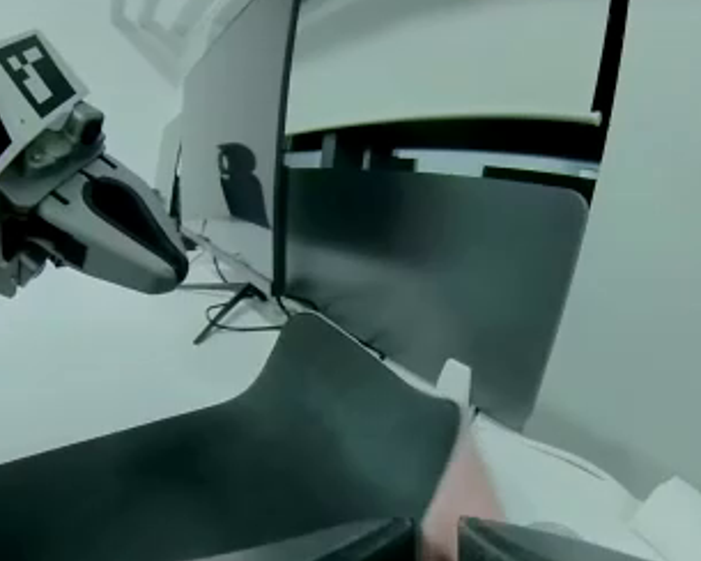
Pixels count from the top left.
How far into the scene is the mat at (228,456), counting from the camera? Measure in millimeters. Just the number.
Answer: 284
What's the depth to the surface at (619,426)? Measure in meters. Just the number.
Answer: 0.415
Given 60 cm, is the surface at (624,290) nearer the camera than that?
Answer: Yep.
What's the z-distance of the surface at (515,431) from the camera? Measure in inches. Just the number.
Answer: 12.2
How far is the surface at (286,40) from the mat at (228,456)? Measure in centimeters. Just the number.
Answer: 39.4
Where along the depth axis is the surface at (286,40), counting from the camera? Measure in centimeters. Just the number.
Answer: 33.1
